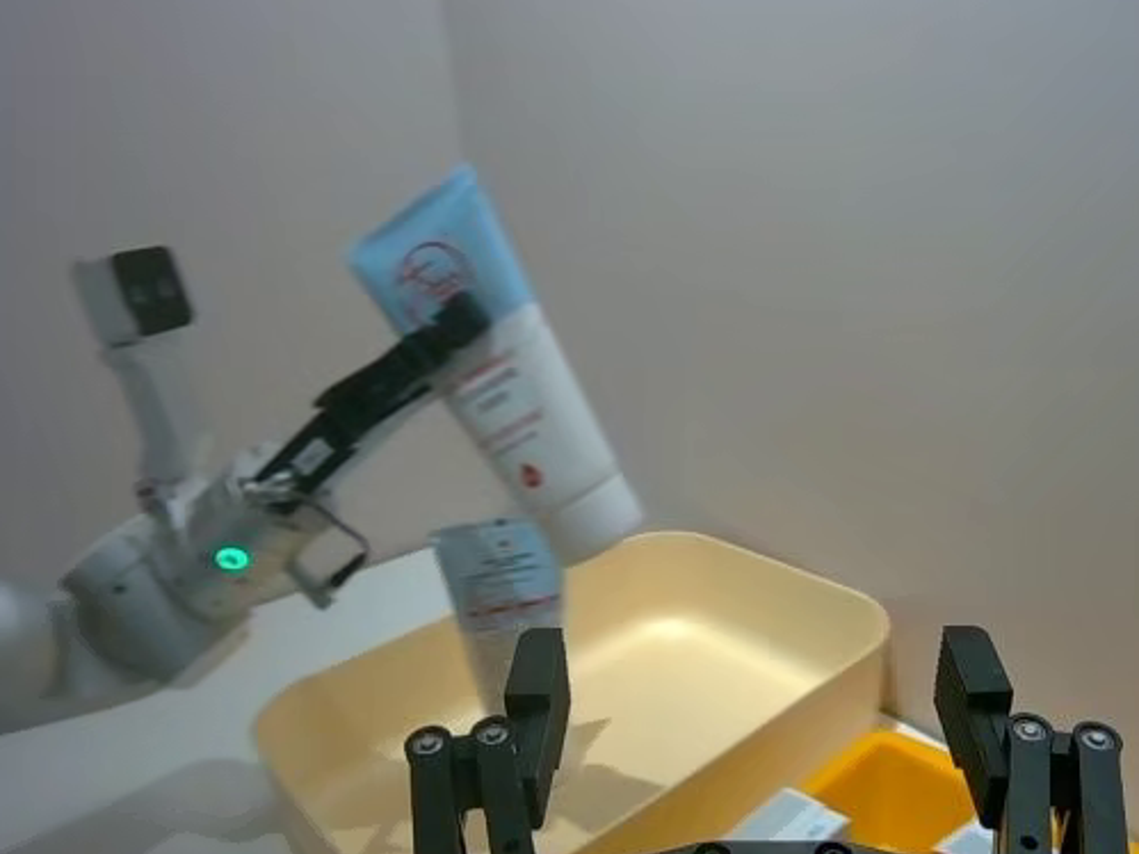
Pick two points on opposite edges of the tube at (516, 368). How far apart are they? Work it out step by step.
True size ≈ 17.3 cm
Edges: (404, 208), (631, 532)
Apparent size = sqrt((631 - 404)^2 + (532 - 208)^2) = 396 px
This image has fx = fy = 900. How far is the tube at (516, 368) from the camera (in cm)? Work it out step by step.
Distance from the camera = focal length * true size / apparent size = 900 * 17.3 / 396 = 39.3 cm
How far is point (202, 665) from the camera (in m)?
0.47
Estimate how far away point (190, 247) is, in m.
0.72
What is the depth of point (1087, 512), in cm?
45.4
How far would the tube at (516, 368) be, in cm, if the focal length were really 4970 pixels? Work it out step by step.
Distance from the camera = focal length * true size / apparent size = 4970 * 17.3 / 396 = 217.1 cm
